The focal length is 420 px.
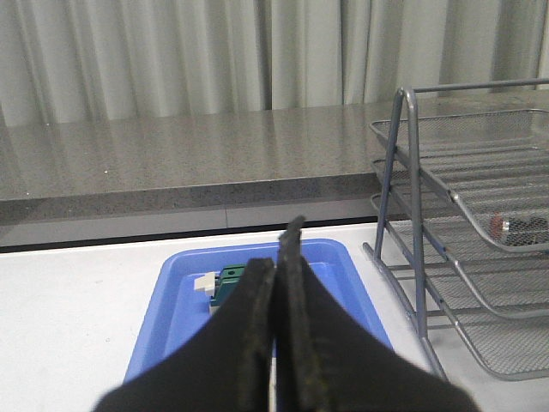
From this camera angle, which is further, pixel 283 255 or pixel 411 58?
pixel 411 58

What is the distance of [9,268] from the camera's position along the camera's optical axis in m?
0.671

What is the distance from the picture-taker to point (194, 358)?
0.070 meters

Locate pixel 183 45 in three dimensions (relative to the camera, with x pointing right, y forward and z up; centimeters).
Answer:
(-25.5, 117.2, 39.1)

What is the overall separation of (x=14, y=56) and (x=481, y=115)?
118.4cm

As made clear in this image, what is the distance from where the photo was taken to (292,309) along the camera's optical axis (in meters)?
0.086

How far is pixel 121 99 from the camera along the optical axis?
1215 millimetres

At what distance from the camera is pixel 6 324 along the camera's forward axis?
0.542 m

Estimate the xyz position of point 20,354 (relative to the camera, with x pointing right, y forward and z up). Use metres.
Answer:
(-0.294, 0.489, -0.194)

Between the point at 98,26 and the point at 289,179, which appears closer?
the point at 289,179

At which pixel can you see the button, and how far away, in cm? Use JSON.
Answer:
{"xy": [509, 227], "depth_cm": 37.1}

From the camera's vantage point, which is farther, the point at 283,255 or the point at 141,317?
the point at 141,317

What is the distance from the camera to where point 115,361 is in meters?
0.471

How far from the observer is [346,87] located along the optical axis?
1.230 meters

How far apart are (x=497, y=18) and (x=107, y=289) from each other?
3.916 feet

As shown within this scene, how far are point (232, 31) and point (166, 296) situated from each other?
0.849 metres

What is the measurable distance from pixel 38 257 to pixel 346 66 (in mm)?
911

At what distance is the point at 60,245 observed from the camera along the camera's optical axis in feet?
2.393
